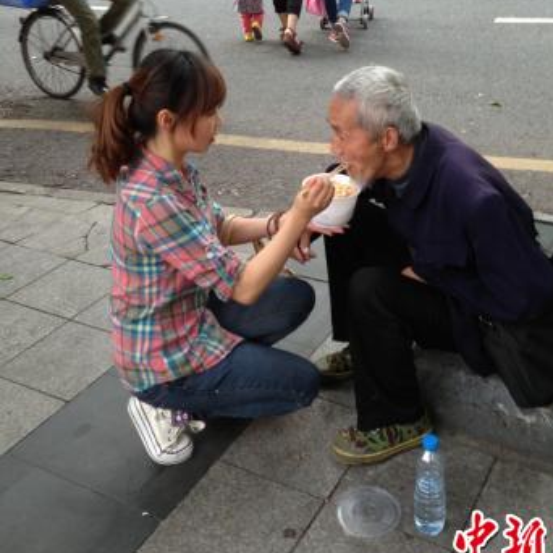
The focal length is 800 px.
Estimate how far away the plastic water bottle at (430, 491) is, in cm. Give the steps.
Edges: (430, 432), (430, 536)
True span ≈ 28.9 cm
Apparent span = 536 - 432 = 104 px
Depth = focal length × true span / apparent span = 800 × 28.9 / 104 = 222.3 cm
